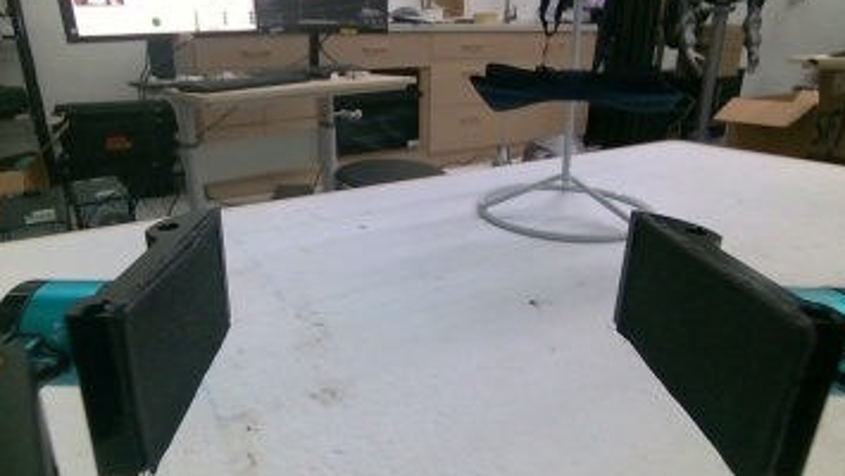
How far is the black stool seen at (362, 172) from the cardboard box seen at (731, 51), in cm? 321.8
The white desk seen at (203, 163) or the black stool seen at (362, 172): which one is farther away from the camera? white desk
